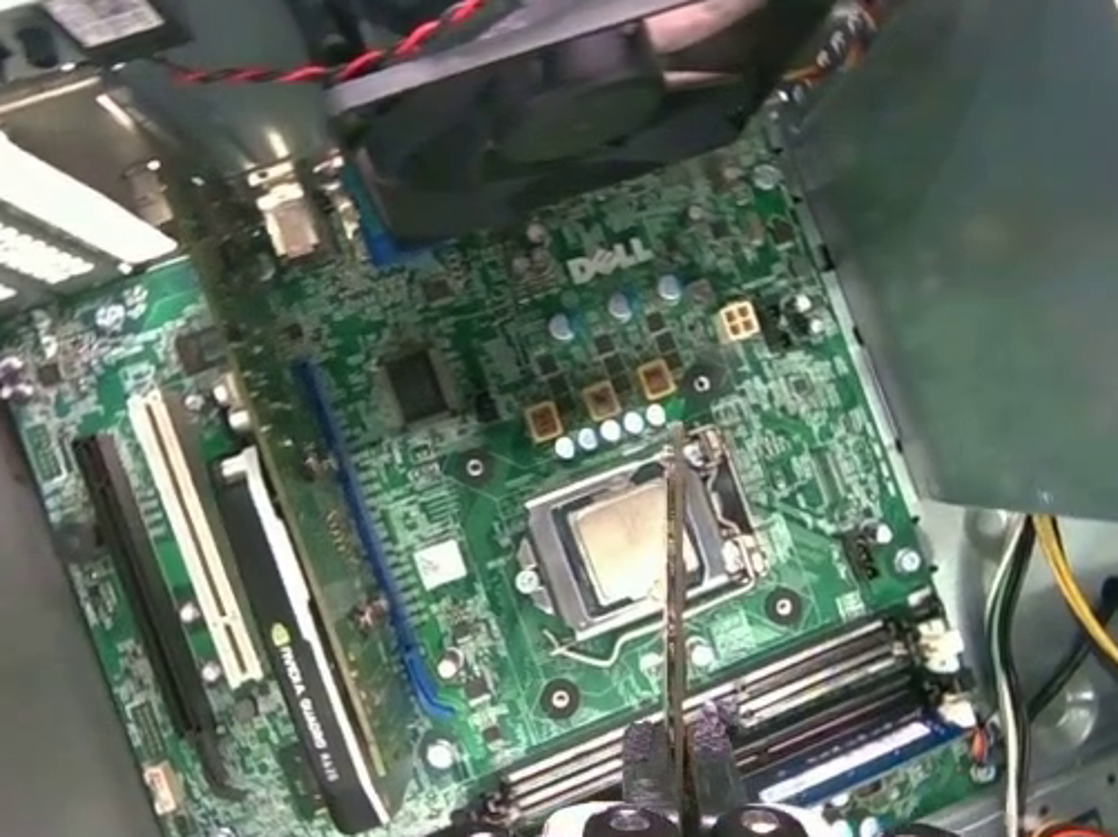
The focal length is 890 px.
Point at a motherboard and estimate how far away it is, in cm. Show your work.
Pixel: (349, 474)
Edge pixels: (105, 666), (869, 408)
Size in the image = √((869 − 105)² + (666 − 408)²) = 806 px
Physical size ≈ 24.3 cm
Distance from the camera = focal length × physical size ÷ size in the image = 890 × 24.3 ÷ 806 = 26.8 cm
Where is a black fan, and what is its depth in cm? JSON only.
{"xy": [596, 88], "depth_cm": 16.5}
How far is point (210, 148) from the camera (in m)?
0.205
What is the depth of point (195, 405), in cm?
25.3
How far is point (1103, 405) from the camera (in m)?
0.189
